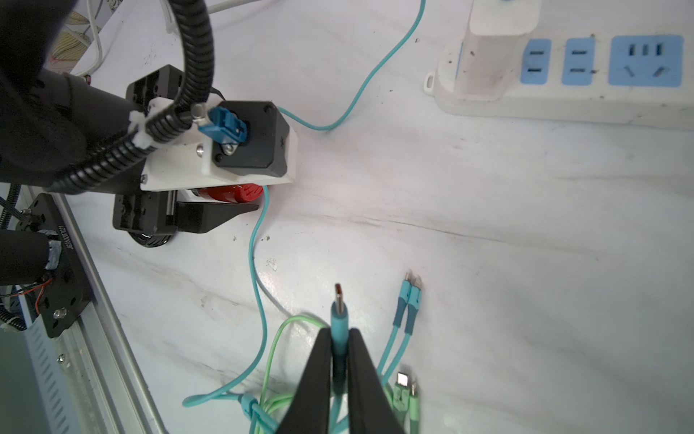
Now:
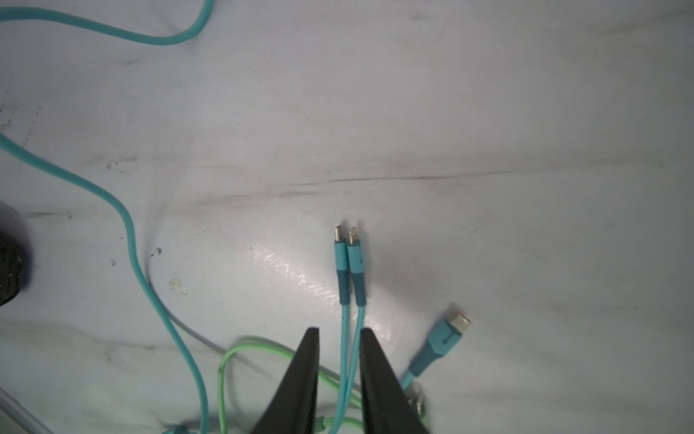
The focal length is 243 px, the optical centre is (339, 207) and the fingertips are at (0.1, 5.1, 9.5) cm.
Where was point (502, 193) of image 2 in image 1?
[497, 253]
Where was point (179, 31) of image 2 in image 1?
[324, 125]
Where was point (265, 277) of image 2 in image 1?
[334, 272]
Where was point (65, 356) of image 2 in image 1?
[173, 296]
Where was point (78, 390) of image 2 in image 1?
[169, 324]
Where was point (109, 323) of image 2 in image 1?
[214, 278]
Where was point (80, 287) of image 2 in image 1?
[205, 250]
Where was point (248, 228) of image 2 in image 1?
[330, 237]
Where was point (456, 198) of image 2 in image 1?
[467, 249]
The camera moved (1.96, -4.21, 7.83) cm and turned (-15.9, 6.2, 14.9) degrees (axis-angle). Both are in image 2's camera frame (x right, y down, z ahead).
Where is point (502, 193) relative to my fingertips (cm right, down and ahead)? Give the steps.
Match in image 1: (497, 253)
Lens distortion: small, but non-square pixels can throw off triangulation
Estimated depth ≈ 11.2 cm
Right of the camera = (x − centre x) × depth ÷ focal length = (502 − 339) × 11.2 ÷ 243 = 7.5 cm
Down from the camera = (y − centre y) × depth ÷ focal length = (193 − 207) × 11.2 ÷ 243 = -0.6 cm
Offset = (right, down, depth) − fingertips = (7.5, -0.6, 11.2) − (0.1, 5.1, 9.5) = (7.4, -5.7, 1.7) cm
Between the fingers? no
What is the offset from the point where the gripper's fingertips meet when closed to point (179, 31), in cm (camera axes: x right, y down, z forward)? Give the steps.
Match in image 1: (324, 125)
Lens distortion: small
Without the rotation = (324, 125) rotated by (15.9, -6.2, -14.9) degrees = (259, 50)
Parallax in x = 259 − 179 = 80 px
Pixels from centre = 259 − 339 = -80 px
Depth = (focal length × move right − pixels from centre × move ahead) ÷ parallax = (243 × 1.96 − (-80) × 7.83) ÷ 80 = (476.28 − (-626.4)) ÷ 80 = 1102.68 ÷ 80 = 13.8 cm
Right of the camera ≈ -9.1 cm
Down from the camera ≈ -9.4 cm
Offset = (right, down, depth) − fingertips = (-9.1, -9.4, 13.8) − (0.1, 5.1, 9.5) = (-9.2, -14.5, 4.3) cm
Between the fingers? no
